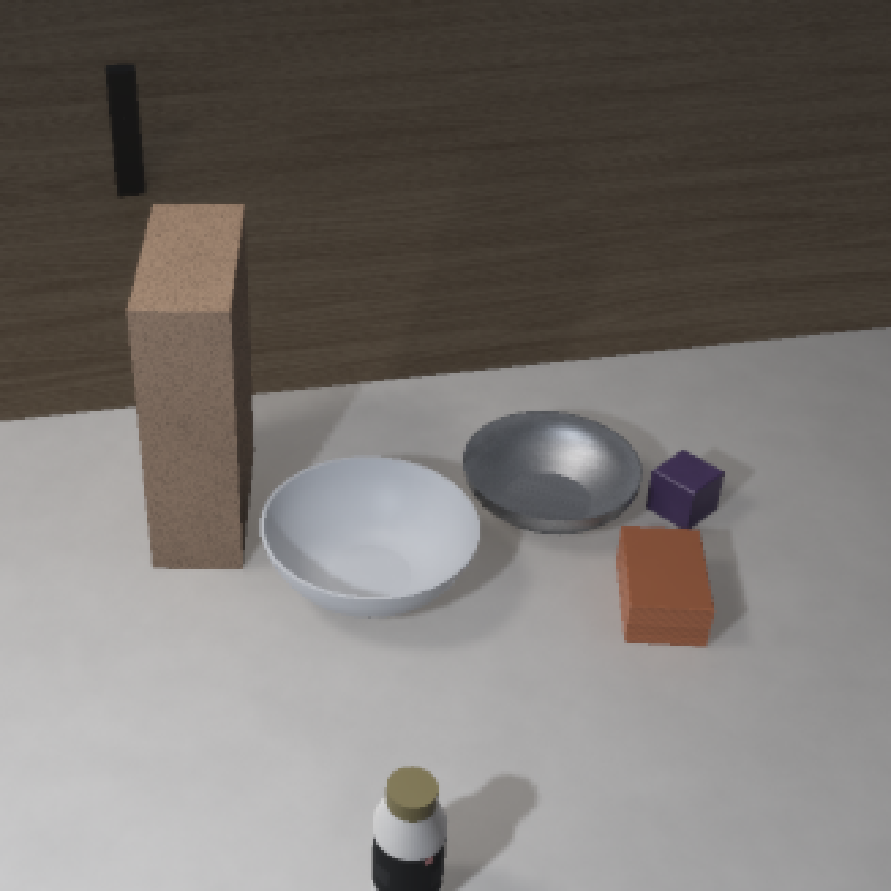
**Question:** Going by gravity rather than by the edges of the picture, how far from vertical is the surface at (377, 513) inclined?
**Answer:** 46°

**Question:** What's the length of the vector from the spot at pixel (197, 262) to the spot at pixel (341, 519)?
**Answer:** 25 centimeters

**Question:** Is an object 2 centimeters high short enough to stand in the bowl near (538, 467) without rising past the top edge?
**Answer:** Yes

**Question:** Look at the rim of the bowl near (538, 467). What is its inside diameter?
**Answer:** 14 centimeters

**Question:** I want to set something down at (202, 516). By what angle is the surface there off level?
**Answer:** 90°

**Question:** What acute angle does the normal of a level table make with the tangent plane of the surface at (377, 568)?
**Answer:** 90°

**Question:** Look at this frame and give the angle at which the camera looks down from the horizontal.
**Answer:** 37°

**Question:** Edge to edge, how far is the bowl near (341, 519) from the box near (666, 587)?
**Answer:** 11 centimeters

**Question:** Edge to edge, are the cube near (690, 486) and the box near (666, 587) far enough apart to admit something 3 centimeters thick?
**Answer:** Yes

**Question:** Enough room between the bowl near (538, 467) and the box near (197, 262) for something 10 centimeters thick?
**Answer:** Yes

